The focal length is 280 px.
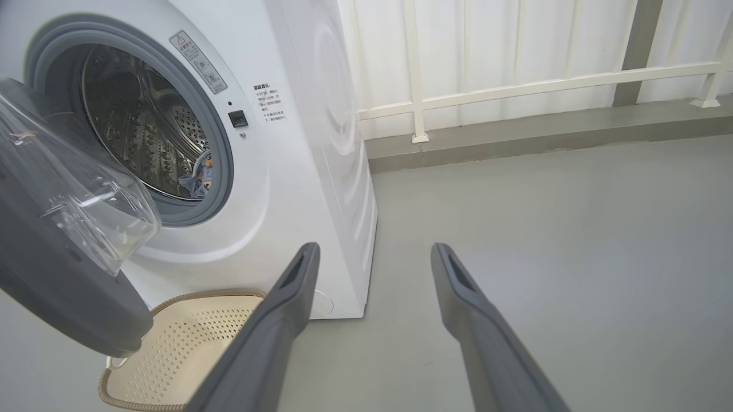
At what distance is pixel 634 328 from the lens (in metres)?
0.46

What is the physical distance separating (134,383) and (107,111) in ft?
1.69

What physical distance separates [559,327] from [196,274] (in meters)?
0.69

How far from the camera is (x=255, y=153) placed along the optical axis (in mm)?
407

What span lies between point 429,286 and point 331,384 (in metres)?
0.28

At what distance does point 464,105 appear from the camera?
1.20 m

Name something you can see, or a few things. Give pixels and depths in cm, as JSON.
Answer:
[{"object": "white railing", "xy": [515, 88], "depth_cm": 105.0}]

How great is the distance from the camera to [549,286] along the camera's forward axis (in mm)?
567

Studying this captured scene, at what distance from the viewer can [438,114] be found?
3.989 ft

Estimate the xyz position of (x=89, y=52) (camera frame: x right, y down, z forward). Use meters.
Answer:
(-0.420, -0.231, 0.394)

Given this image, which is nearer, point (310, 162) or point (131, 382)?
point (310, 162)

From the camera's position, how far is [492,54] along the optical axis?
103.5 centimetres

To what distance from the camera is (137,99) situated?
58.8 centimetres

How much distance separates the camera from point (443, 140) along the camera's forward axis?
1156 millimetres

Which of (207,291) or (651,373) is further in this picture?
(207,291)

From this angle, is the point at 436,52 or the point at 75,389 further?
the point at 436,52

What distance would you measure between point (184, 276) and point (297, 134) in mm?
411

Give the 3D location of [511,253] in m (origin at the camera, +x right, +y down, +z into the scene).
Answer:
(0.351, 0.117, 0.671)
